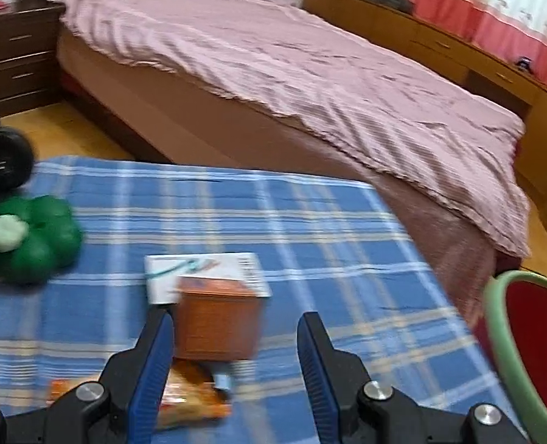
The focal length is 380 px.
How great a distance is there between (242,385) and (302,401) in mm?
43

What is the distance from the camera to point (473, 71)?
2.52m

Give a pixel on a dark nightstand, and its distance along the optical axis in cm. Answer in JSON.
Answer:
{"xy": [14, 60], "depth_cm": 128.1}

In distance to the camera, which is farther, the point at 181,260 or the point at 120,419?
the point at 181,260

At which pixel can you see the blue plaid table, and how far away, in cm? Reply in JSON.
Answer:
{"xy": [336, 236], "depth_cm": 39.4}

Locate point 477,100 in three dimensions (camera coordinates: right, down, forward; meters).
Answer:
(1.135, -0.659, 1.762)

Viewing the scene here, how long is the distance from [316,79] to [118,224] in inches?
33.91

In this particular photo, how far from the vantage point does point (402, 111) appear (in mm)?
1068

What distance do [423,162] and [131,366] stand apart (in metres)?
0.82

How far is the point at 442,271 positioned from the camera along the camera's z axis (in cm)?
76.4

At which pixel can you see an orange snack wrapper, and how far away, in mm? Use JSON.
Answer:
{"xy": [193, 398], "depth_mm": 206}

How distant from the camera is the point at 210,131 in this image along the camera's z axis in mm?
1031

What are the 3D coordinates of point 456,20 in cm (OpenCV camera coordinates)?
(158.4, -168.7, 255.9)

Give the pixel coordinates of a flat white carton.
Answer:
(209, 273)

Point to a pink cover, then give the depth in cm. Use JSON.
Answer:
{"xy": [306, 78], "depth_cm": 101.1}

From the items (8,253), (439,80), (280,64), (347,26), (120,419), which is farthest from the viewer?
(347,26)

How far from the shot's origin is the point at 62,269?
10.40 inches

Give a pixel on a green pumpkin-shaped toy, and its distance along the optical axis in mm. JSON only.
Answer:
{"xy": [32, 242], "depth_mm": 241}

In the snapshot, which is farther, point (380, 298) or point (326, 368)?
point (380, 298)

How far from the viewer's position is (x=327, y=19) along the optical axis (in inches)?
121.30

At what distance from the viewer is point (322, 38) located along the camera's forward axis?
71.90 inches

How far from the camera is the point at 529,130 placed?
233.8 centimetres

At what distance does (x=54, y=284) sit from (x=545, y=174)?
3026 millimetres
